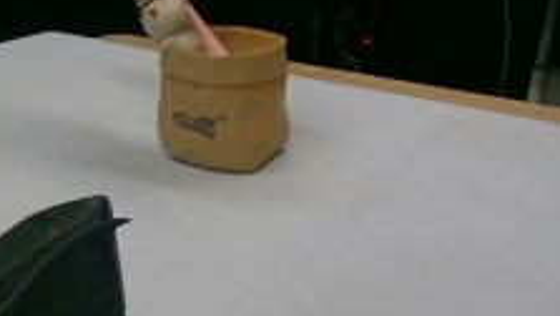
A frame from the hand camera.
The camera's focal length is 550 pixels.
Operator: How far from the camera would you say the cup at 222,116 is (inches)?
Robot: It's 13.1 in away.
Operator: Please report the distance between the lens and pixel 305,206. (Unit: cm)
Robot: Looks like 30.9 cm.
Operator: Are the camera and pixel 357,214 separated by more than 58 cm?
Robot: no
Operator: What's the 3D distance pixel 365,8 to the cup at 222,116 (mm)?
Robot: Looks like 1829 mm.
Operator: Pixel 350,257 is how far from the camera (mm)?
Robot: 263 mm.
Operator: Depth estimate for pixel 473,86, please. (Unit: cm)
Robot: Close to 177.6 cm.
